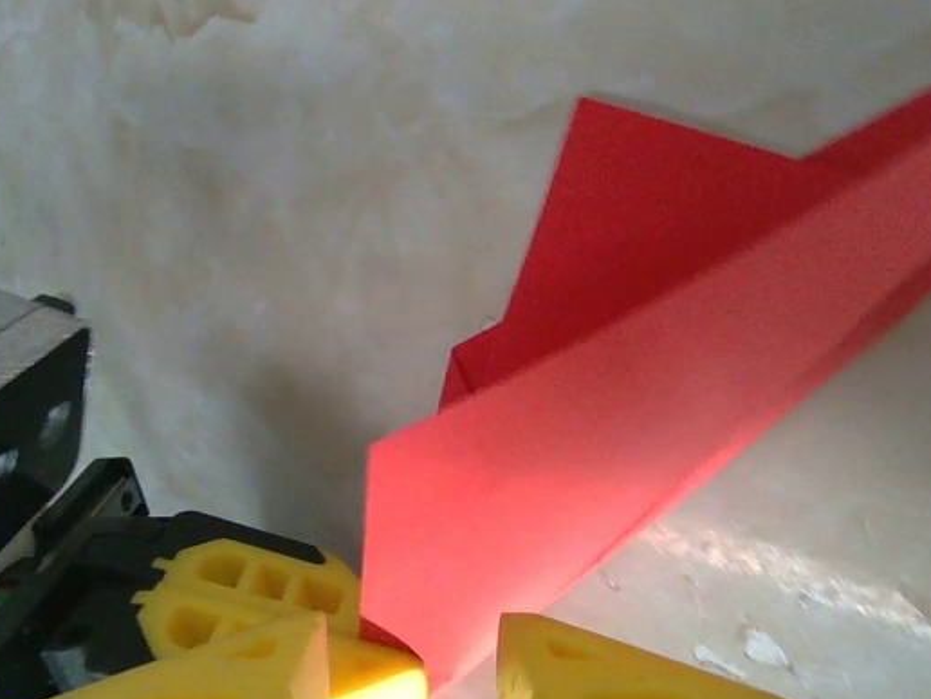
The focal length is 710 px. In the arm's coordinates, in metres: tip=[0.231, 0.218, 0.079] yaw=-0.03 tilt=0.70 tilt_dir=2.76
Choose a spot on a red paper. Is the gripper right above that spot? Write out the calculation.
Red paper: at (616, 403)
Spot straight below the gripper: (579, 521)
Offset right in the image ≈ 0.007 m
Offset up in the image ≈ 0.024 m
Image right, in the arm's axes = (cos(yaw), sin(yaw)) = (cos(-0.03), sin(-0.03)) = (1.000, -0.030)
Image up, in the arm's axes = (-sin(yaw), cos(yaw)) = (0.030, 1.000)
Move = offset right * image right + offset up * image up = 0.007 * (1.000, -0.030) + 0.024 * (0.030, 1.000) = (0.008, 0.024) m
New position = tip + move = (0.231, 0.218) + (0.008, 0.024) = (0.239, 0.242) m
Length of the move = sqrt(0.008^2 + 0.024^2) = 0.025 m
Lined up (within 0.02 m)? 0.025 >= 0.02, so no
